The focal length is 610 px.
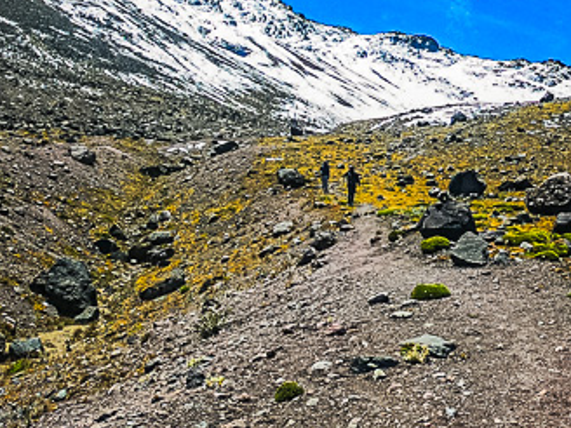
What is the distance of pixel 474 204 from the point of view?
37170 millimetres

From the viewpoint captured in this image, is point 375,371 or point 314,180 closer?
point 375,371

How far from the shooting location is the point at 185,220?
44055 mm

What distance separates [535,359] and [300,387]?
692cm

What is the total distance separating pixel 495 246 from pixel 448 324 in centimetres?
835

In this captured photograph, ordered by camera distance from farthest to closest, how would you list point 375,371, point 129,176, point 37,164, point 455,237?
point 129,176 → point 37,164 → point 455,237 → point 375,371

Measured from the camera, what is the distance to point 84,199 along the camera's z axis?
147ft

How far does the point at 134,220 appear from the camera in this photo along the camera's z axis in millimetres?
44914

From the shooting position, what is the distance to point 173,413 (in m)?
19.2

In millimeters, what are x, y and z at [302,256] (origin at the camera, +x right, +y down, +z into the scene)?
(911, 2008, 31828)

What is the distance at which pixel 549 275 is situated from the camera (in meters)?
24.2

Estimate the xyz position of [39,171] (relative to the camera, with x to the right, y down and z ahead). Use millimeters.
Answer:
(-17584, -3295, 44845)

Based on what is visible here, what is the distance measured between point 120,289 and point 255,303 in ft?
32.3

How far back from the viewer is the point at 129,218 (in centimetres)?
4507

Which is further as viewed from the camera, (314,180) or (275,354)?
(314,180)

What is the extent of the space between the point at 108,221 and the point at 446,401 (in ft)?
102

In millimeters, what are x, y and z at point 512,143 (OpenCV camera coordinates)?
(22398, -7083, 58965)

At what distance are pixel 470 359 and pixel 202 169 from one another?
39.0 meters

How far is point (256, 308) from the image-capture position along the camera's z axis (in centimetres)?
2677

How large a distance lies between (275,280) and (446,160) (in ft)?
99.9

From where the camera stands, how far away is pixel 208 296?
98.2ft

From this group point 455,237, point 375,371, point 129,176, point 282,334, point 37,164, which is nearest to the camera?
point 375,371

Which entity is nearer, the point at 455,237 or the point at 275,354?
the point at 275,354
